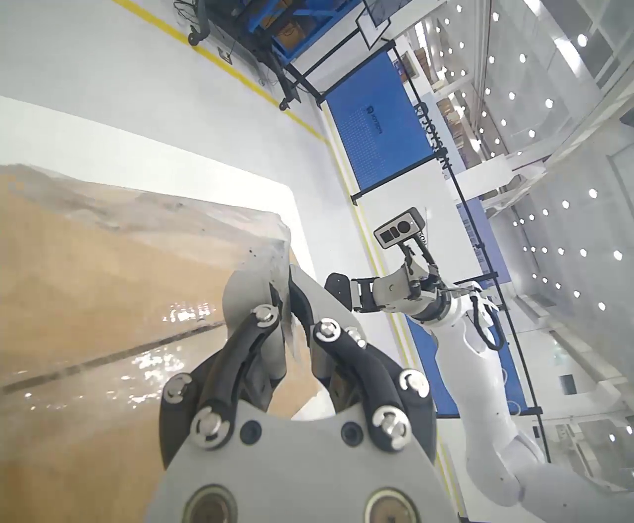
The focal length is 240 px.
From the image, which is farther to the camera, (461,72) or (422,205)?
(461,72)

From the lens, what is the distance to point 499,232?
4.849 metres

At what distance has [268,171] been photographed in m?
1.826

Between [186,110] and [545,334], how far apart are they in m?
5.592

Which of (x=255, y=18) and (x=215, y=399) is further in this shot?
(x=255, y=18)

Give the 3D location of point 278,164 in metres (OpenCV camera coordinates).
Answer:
(-0.207, -0.843, 1.968)

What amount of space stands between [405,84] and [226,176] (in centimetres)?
322.2

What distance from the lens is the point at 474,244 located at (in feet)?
7.881

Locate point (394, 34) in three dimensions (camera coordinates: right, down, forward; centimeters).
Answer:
(102.3, -258.3, 247.5)

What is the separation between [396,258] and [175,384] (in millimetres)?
2944

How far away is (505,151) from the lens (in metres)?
4.374

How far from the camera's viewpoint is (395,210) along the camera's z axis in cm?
275.4

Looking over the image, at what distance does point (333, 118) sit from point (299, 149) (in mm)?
1203

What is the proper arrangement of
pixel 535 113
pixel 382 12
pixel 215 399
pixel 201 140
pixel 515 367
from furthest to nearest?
pixel 535 113, pixel 515 367, pixel 382 12, pixel 201 140, pixel 215 399

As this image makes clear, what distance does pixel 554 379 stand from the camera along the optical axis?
314.7 cm

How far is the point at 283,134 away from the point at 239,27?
86.4 cm

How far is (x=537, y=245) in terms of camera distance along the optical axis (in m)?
4.515

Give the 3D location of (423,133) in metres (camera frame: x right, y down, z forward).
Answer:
(1.320, -1.451, 2.535)

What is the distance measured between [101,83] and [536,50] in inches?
206.61

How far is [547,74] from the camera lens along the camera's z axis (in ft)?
9.995

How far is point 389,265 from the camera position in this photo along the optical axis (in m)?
2.847

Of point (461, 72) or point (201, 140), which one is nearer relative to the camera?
point (201, 140)

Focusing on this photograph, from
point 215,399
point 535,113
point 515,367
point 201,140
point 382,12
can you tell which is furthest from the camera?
point 535,113
